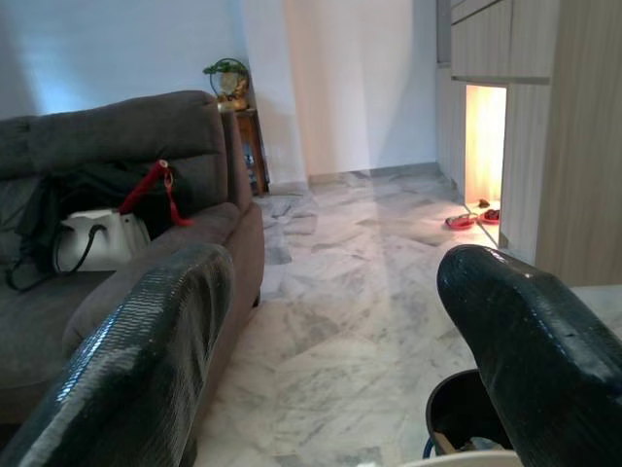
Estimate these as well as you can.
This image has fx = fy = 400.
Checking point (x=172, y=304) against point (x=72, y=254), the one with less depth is point (x=172, y=304).
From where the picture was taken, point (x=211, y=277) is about 8.6 cm away.
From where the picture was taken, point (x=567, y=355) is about 6.0 cm away.
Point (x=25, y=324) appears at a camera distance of 91.6 cm.
